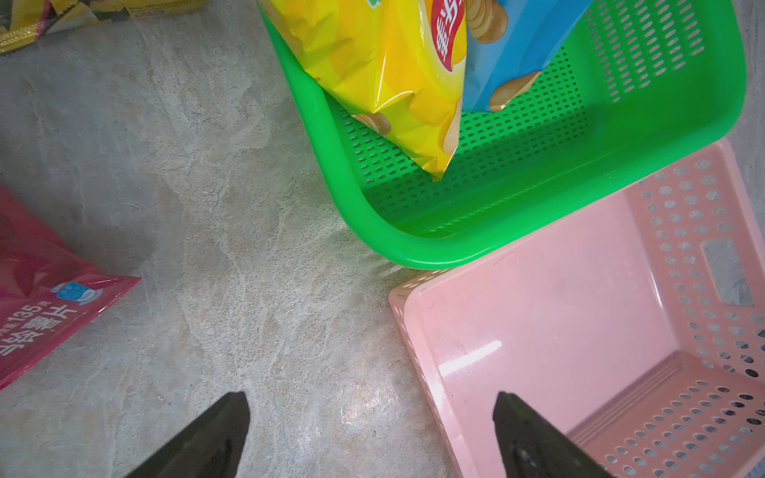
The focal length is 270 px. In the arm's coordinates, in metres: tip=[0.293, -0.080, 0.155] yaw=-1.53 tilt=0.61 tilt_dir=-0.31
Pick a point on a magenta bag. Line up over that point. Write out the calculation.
Magenta bag: pixel (57, 291)
Going straight down, the gripper lands at: (336, 327)
Error right in the image: about -0.159 m
Error up in the image: about 0.036 m
Image right, in the arm's axes = (cos(yaw), sin(yaw)) = (cos(-1.53), sin(-1.53)) = (0.041, -0.999)
Image up, in the arm's axes = (-sin(yaw), cos(yaw)) = (0.999, 0.041)
Move = error right * image right + error up * image up = -0.159 * (0.041, -0.999) + 0.036 * (0.999, 0.041) = (0.029, 0.160) m
New position = tip + move = (0.293, -0.080) + (0.029, 0.160) = (0.322, 0.080) m
Distance to move = sqrt(0.029^2 + 0.160^2) = 0.163 m
Already lined up (within 0.02 m)? 0.163 >= 0.02, so no
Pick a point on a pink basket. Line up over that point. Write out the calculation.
Pink basket: pixel (588, 321)
Going straight down, the gripper lands at: (336, 327)
Error right in the image: about 0.272 m
Error up in the image: about -0.006 m (measured in the arm's xy plane; from this camera angle, the point appears above the landing spot)
Image right, in the arm's axes = (cos(yaw), sin(yaw)) = (cos(-1.53), sin(-1.53)) = (0.041, -0.999)
Image up, in the arm's axes = (-sin(yaw), cos(yaw)) = (0.999, 0.041)
Move = error right * image right + error up * image up = 0.272 * (0.041, -0.999) + (-0.006) * (0.999, 0.041) = (0.005, -0.272) m
New position = tip + move = (0.293, -0.080) + (0.005, -0.272) = (0.298, -0.352) m
Distance to move = sqrt(0.005^2 + (-0.272)^2) = 0.272 m
Already lined up (within 0.02 m)? 0.272 >= 0.02, so no
